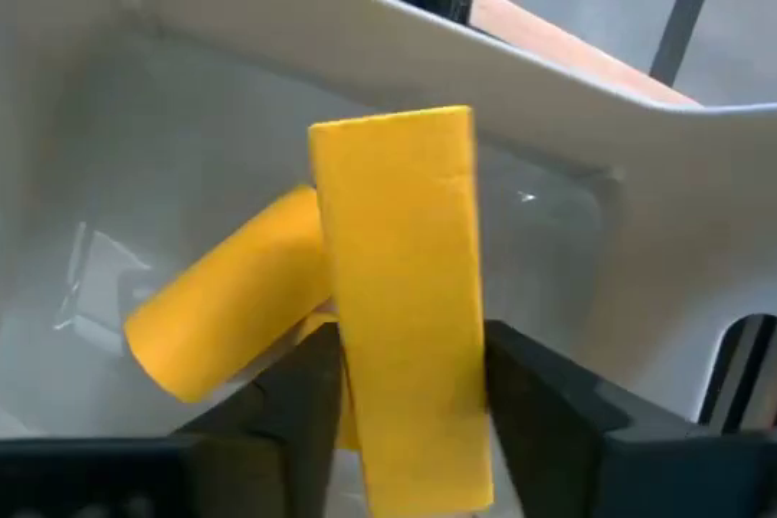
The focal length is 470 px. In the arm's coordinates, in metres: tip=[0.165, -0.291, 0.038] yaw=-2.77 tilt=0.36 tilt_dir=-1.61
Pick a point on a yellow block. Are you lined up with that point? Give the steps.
Yellow block: pixel (393, 160)
Spot straight below the gripper: (417, 339)
Error right in the image ≈ -0.010 m
Error up in the image ≈ 0.037 m
Image right, in the arm's axes = (cos(yaw), sin(yaw)) = (cos(-2.77), sin(-2.77)) = (-0.932, -0.363)
Image up, in the arm's axes = (-sin(yaw), cos(yaw)) = (0.363, -0.932)
Move = error right · image right + error up · image up = -0.010 · (-0.932, -0.363) + 0.037 · (0.363, -0.932) = (0.023, -0.031) m
Target = tip + move = (0.165, -0.291) + (0.023, -0.031) = (0.188, -0.322) m
Length of the move = √(0.023² + (-0.031)²) = 0.039 m
Lined up (within 0.02 m)? 0.039 ≥ 0.02, so no
